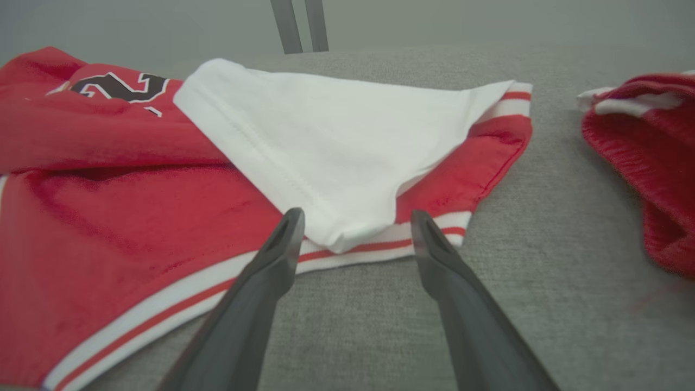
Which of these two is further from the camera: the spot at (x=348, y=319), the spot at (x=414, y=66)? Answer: spot at (x=414, y=66)
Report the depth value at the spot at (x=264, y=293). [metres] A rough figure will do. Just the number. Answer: 0.07
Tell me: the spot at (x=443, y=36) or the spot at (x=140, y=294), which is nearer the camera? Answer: spot at (x=140, y=294)
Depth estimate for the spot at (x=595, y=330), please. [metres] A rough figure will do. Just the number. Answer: 0.09
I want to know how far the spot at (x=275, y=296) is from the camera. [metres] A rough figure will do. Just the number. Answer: 0.08
